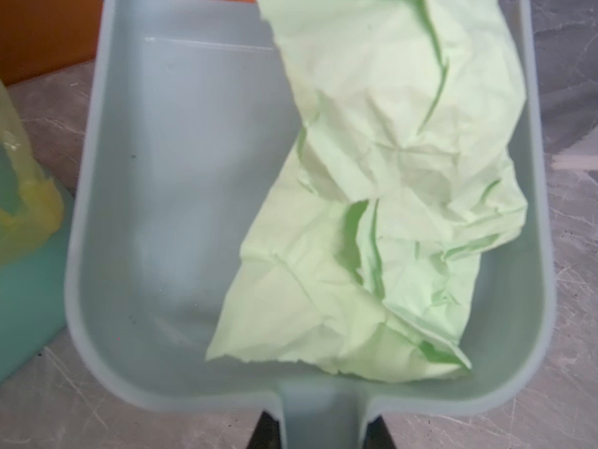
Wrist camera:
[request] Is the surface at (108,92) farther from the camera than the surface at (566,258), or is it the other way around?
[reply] the surface at (566,258)
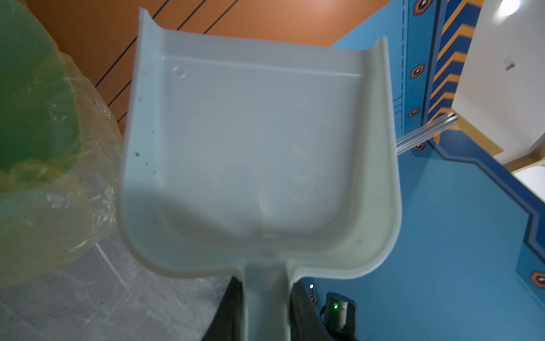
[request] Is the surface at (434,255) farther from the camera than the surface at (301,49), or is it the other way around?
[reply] the surface at (434,255)
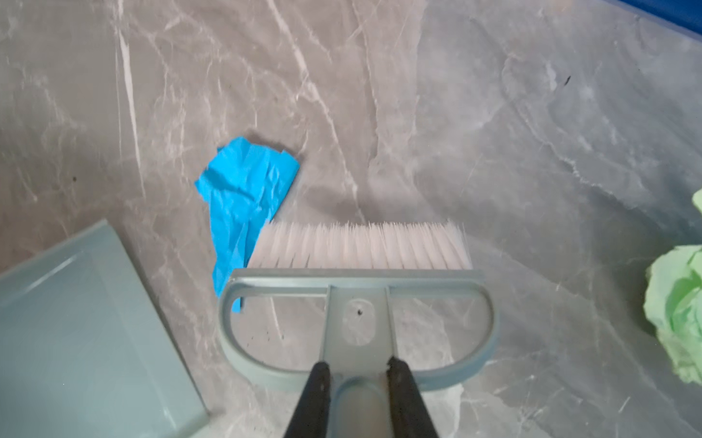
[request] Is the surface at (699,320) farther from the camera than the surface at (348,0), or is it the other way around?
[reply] the surface at (348,0)
